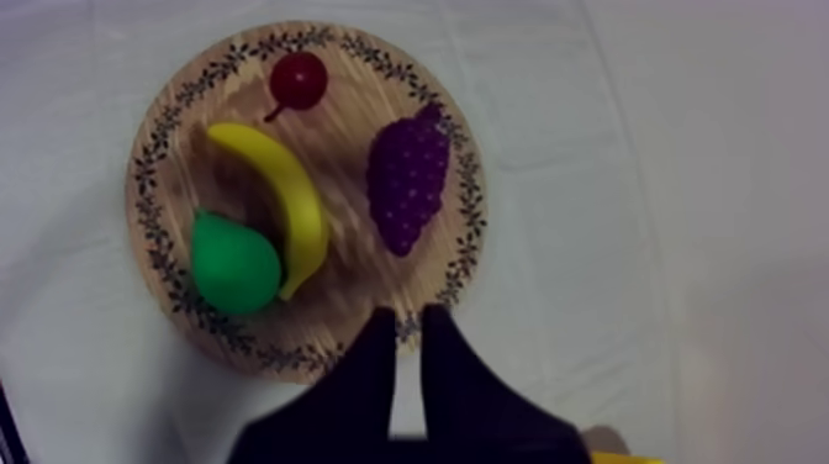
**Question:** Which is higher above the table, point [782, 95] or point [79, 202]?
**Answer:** point [782, 95]

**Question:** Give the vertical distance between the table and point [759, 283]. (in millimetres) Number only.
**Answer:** 127

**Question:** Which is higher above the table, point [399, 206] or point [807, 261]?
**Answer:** point [807, 261]

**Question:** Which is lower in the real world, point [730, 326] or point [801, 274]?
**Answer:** point [730, 326]

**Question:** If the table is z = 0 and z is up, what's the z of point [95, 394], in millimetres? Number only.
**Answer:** 0

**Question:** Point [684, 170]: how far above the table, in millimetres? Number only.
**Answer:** 59

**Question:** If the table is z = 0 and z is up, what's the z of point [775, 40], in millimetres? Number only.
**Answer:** 208

